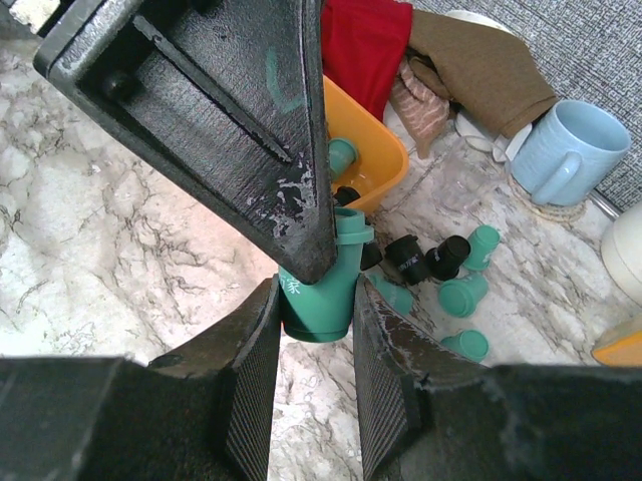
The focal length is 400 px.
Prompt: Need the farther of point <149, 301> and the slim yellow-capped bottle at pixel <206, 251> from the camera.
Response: I don't see a slim yellow-capped bottle.

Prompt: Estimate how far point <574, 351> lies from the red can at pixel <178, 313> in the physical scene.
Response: I'd need a view that shows the red can, and this one doesn't.

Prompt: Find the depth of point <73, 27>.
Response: 83 mm

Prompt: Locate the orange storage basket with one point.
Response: <376, 140>

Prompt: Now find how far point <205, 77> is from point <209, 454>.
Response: 83 mm

